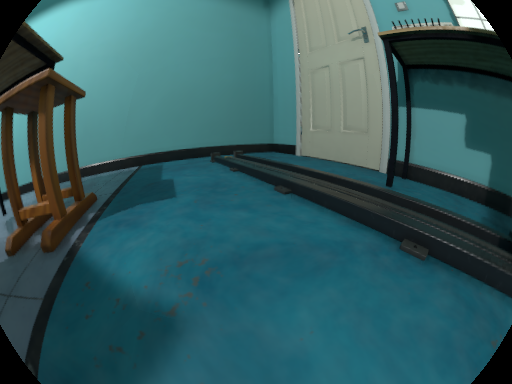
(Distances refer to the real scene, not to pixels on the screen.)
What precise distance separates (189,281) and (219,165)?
0.945 m

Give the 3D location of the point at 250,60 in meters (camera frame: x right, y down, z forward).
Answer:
(-0.060, -1.427, 1.509)

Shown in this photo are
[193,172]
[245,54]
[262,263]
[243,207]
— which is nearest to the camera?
[262,263]

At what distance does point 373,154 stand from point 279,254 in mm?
1079

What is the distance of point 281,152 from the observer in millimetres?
1825

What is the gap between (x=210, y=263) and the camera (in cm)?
23.8

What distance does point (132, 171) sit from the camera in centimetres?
106.0

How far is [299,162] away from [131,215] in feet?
3.477

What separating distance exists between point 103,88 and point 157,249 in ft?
5.549

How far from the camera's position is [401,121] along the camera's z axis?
72.2 cm

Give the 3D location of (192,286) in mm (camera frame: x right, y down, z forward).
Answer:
(-82, 122, 191)

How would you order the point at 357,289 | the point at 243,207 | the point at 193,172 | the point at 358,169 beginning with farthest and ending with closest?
the point at 358,169 → the point at 193,172 → the point at 243,207 → the point at 357,289

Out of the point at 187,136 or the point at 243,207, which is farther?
the point at 187,136

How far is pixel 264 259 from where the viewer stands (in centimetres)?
24.9

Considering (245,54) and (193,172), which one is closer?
(193,172)

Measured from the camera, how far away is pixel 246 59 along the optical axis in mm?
1486

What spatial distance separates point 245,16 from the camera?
4.188 ft

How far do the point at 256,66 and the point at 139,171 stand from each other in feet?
5.179

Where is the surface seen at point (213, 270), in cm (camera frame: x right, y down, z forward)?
(-6.0, 11.1, 22.4)

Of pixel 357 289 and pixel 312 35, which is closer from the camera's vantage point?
pixel 357 289

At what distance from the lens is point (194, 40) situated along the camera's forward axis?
1170 mm

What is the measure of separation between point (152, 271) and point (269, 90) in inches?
78.62

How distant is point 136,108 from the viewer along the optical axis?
1150 mm
